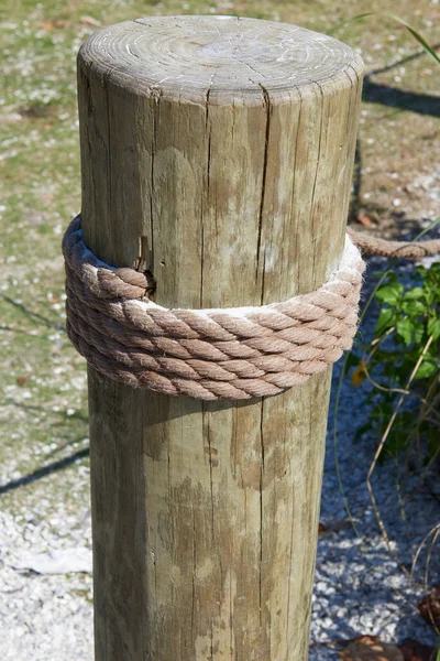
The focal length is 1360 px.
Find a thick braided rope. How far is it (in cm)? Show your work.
Location: (204, 333)
Edge pixels: (67, 320), (351, 342)
Size in the image = √((351 − 67)² + (342 − 320)²) = 285 px
True size ≈ 24.0 cm
Depth = focal length × true size ÷ size in the image = 1360 × 24.0 ÷ 285 = 114.5 cm
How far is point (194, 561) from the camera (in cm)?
124.1
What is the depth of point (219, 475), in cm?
120.6
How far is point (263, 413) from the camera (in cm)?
119.3
